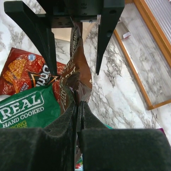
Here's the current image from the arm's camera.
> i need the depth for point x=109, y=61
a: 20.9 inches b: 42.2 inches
a
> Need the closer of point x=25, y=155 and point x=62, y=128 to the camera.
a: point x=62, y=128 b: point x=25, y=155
b
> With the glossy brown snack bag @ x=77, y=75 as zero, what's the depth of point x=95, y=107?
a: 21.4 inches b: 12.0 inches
b
